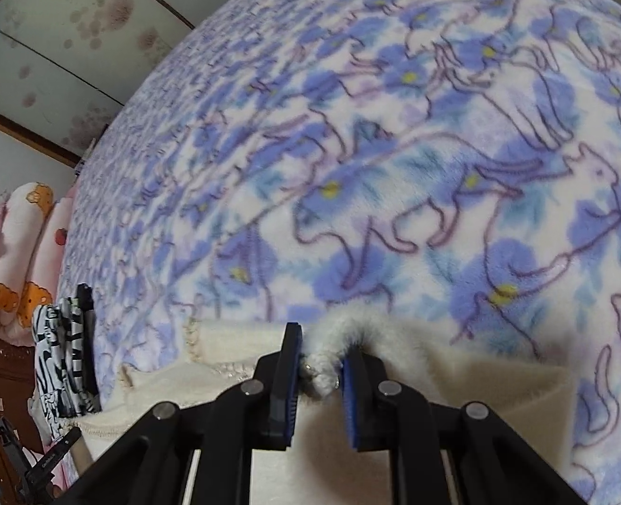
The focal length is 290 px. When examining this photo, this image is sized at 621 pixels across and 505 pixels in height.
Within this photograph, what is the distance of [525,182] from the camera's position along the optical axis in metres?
0.130

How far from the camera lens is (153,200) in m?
0.378

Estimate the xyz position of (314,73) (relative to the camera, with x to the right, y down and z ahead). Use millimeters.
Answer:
(2, -184, 257)

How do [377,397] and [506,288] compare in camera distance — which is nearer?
[377,397]

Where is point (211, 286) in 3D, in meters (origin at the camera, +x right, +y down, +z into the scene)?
(-0.081, 0.027, 0.225)

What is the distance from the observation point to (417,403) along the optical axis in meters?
0.067

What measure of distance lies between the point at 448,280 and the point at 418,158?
77 millimetres

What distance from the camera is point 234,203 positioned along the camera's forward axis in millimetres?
248

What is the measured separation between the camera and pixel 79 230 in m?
0.731

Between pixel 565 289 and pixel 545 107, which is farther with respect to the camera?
pixel 545 107

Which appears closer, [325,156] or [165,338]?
[325,156]

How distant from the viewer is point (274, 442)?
0.201ft

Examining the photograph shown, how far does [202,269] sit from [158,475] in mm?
201

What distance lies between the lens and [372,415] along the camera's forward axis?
0.068 m

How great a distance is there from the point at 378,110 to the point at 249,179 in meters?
0.123

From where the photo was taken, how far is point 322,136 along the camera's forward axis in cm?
22.0

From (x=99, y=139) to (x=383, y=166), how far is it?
1.956 m

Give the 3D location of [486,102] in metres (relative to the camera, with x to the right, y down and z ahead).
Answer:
(0.119, -0.103, 0.151)

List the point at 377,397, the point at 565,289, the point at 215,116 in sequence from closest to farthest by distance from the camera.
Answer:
the point at 377,397, the point at 565,289, the point at 215,116

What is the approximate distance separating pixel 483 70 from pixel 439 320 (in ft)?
0.633

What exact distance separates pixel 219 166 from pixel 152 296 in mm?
168

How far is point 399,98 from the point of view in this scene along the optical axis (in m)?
0.197

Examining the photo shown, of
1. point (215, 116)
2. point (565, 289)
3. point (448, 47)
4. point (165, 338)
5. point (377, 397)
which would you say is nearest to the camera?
point (377, 397)
